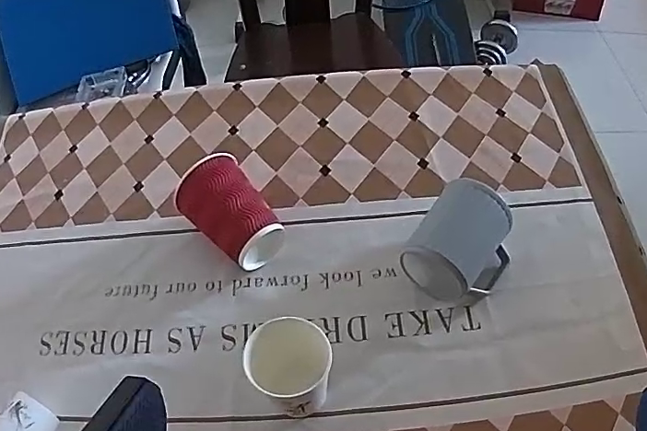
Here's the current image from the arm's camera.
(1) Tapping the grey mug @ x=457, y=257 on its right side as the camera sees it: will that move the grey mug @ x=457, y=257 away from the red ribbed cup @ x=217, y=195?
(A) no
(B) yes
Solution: (A) no
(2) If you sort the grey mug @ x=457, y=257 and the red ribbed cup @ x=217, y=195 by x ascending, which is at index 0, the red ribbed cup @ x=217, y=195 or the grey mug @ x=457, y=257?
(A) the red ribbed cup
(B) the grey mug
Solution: (A) the red ribbed cup
